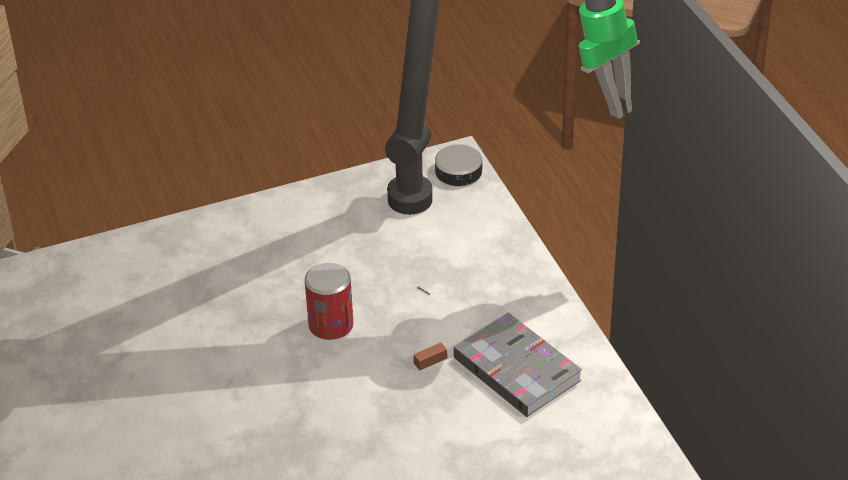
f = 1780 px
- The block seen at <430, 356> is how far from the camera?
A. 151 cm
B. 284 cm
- B
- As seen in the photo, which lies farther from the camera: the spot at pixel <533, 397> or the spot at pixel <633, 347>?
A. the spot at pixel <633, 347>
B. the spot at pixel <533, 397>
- A
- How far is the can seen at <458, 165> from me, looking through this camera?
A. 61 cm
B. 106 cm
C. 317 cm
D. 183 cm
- C
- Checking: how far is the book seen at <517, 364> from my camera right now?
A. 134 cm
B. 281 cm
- B
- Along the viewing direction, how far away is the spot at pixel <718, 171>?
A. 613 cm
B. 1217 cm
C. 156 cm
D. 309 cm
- D
